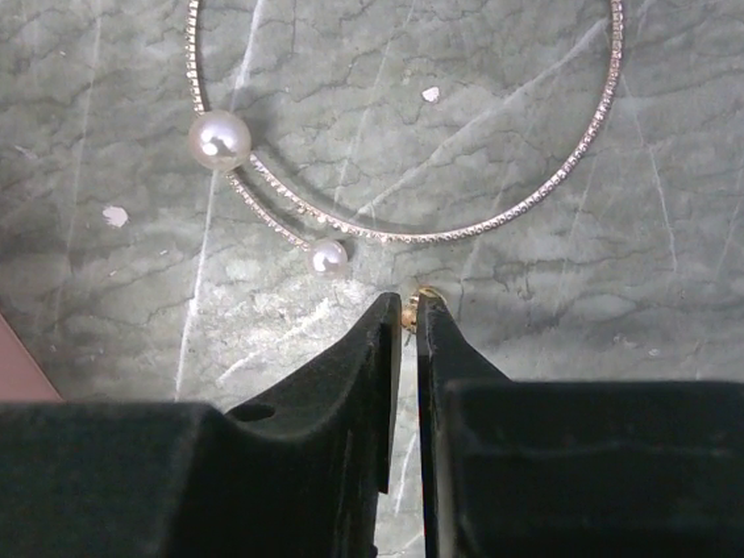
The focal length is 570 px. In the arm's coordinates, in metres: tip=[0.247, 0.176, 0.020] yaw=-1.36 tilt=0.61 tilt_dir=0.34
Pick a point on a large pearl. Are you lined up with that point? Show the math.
Large pearl: pixel (217, 130)
Where the gripper would land if lowered straight down: (416, 291)
Offset right in the image ≈ -0.048 m
Offset up in the image ≈ 0.046 m
Image right, in the arm's axes = (cos(yaw), sin(yaw)) = (cos(-1.36), sin(-1.36)) = (0.209, -0.978)
Image up, in the arm's axes = (-sin(yaw), cos(yaw)) = (0.978, 0.209)
Move = offset right × image right + offset up × image up = -0.048 × (0.209, -0.978) + 0.046 × (0.978, 0.209) = (0.035, 0.057) m
New position = tip + move = (0.247, 0.176) + (0.035, 0.057) = (0.282, 0.233) m
Distance to move = √(0.035² + 0.057²) = 0.067 m
Lined up (within 0.02 m)? 0.067 ≥ 0.02, so no
